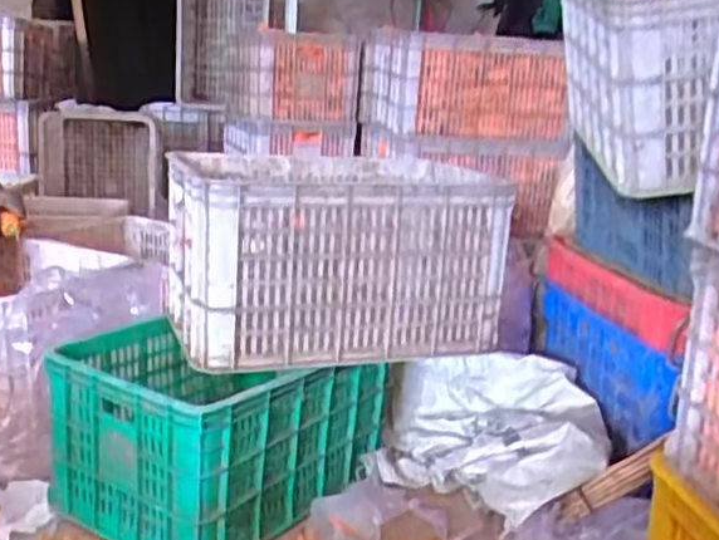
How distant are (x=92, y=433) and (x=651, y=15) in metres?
0.966

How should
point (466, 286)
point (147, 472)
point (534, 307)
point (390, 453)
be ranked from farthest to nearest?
point (534, 307) → point (390, 453) → point (466, 286) → point (147, 472)

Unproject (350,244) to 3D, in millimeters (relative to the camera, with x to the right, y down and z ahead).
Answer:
(-14, -38, 1203)

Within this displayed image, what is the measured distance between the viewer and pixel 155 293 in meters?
1.506

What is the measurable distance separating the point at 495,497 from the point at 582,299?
0.481 meters

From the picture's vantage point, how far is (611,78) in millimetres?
1171

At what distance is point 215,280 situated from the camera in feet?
3.866

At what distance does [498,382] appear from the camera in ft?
5.039

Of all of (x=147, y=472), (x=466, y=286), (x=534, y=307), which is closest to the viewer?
(x=147, y=472)

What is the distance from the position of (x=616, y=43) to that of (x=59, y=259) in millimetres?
1262

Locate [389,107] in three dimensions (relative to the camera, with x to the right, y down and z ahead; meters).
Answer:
(0.079, -0.437, 2.198)

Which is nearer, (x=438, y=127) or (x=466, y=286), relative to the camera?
(x=466, y=286)

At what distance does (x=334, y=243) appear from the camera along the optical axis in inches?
46.96

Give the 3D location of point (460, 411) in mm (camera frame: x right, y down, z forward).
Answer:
(188, 262, 1535)

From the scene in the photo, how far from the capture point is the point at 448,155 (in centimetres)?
211.5

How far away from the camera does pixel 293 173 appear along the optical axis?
1.464 metres

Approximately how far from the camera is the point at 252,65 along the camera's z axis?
2.471 meters

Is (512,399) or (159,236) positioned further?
(159,236)

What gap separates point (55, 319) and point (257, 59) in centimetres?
127.8

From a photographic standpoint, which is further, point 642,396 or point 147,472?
point 642,396

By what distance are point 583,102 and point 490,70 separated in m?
0.707

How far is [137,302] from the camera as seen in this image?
1478 mm

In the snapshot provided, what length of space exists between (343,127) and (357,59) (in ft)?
0.660
